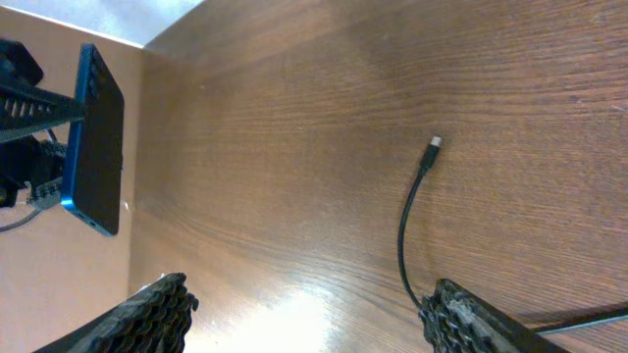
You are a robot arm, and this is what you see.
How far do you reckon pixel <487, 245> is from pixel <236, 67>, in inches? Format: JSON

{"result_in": 16.5}

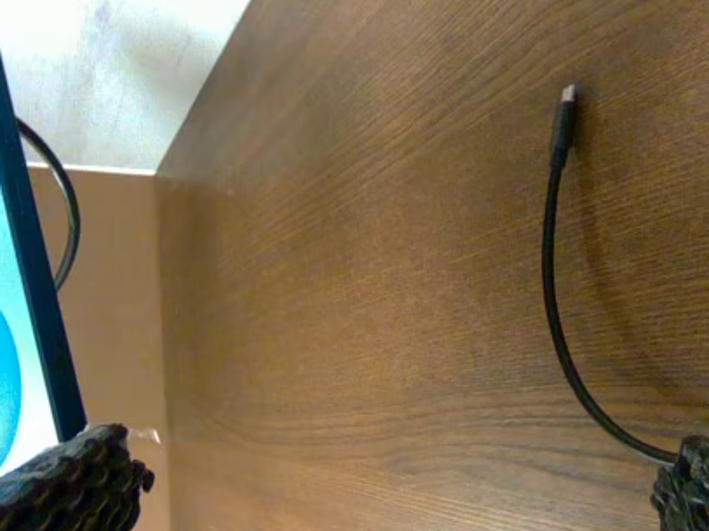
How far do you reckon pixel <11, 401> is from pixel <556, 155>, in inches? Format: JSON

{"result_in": 7.7}

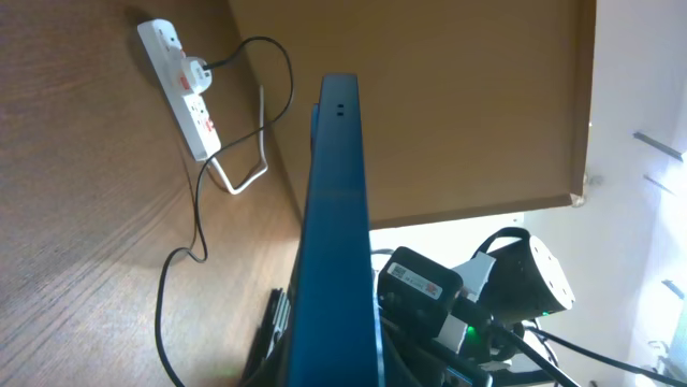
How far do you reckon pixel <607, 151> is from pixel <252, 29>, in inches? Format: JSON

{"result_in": 121.4}

